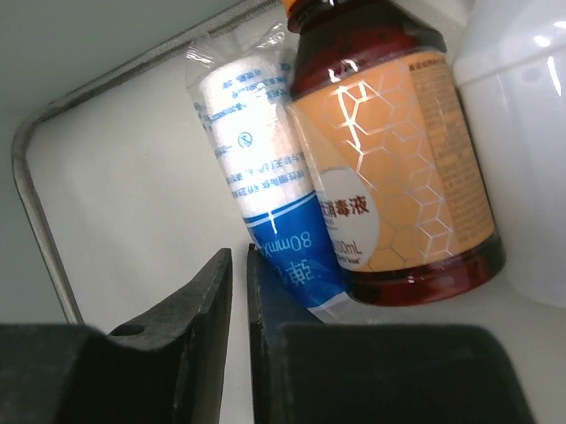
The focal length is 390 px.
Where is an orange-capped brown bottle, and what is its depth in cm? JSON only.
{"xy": [384, 135], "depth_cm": 9.2}
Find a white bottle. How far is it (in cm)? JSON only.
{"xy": [511, 60], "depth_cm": 8.2}
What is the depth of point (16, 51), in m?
0.12
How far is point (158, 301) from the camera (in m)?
0.09
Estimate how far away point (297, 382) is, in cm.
3.5
